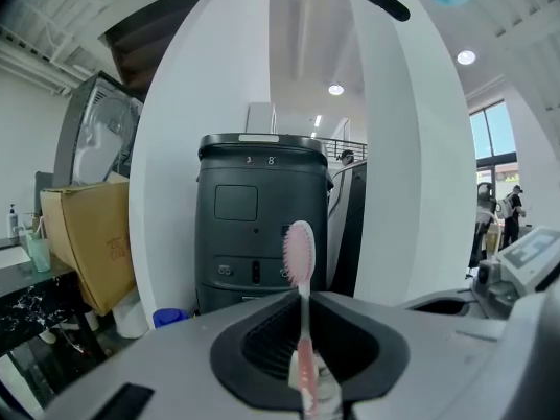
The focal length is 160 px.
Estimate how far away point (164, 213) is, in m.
0.522
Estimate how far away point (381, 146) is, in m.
0.386
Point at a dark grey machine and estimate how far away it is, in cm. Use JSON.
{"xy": [260, 184], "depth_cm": 52.7}
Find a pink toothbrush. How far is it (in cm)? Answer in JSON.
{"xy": [298, 274], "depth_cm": 8.7}
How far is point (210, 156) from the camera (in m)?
0.519
